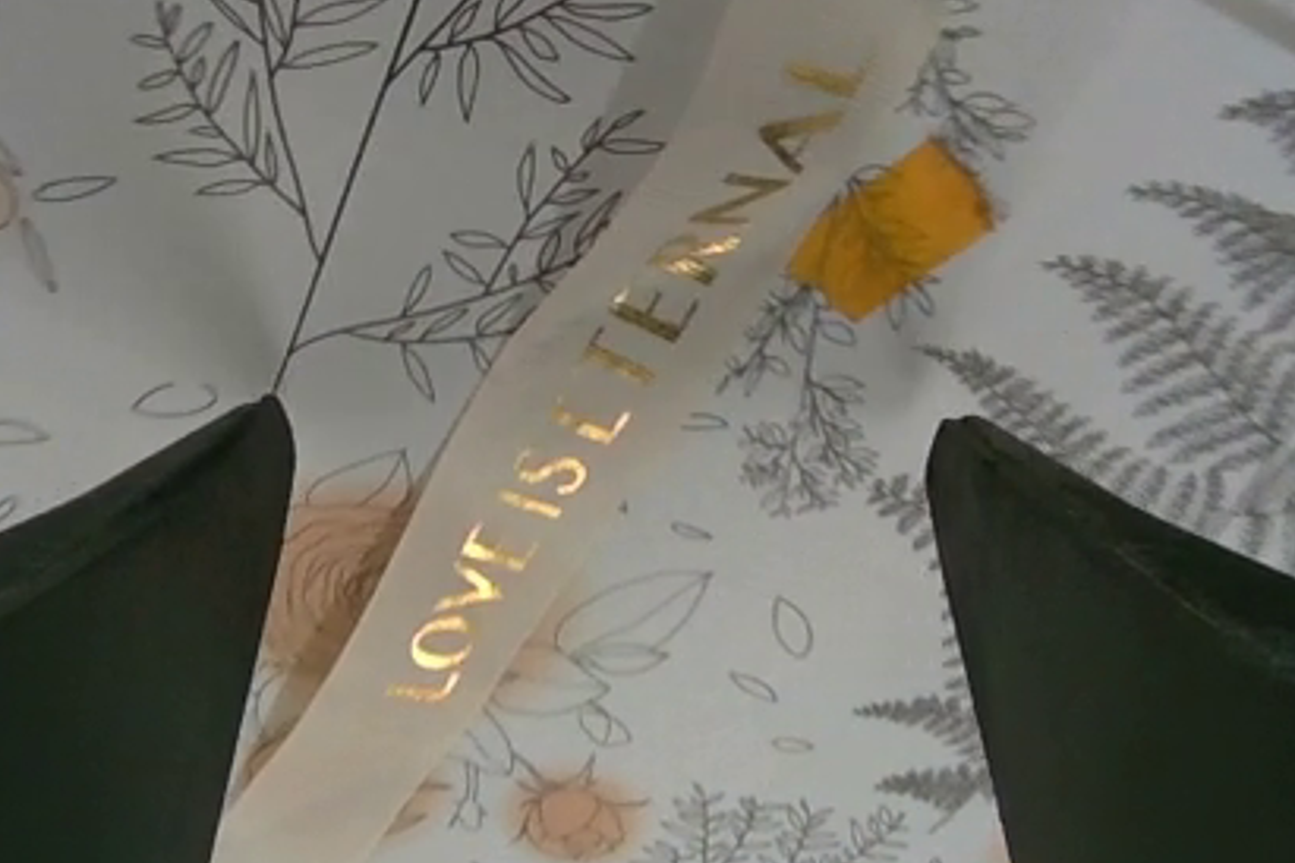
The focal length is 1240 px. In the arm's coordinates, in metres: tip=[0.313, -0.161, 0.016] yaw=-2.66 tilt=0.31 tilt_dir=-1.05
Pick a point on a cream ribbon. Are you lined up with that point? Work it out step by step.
Cream ribbon: pixel (827, 29)
Going straight down, the gripper lands at: (607, 396)
Error right in the picture ≈ 0.023 m
Error up in the picture ≈ 0.048 m
Picture right, in the arm's axes = (cos(yaw), sin(yaw)) = (cos(-2.66), sin(-2.66)) = (-0.886, -0.463)
Picture up, in the arm's axes = (-sin(yaw), cos(yaw)) = (0.463, -0.886)
Move = error right * picture right + error up * picture up = 0.023 * (-0.886, -0.463) + 0.048 * (0.463, -0.886) = (0.002, -0.053) m
Goal = tip + move = (0.313, -0.161) + (0.002, -0.053) = (0.315, -0.214) m
Distance to move = sqrt(0.002^2 + (-0.053)^2) = 0.053 m
Lined up (within 0.02 m)? 0.053 >= 0.02, so no
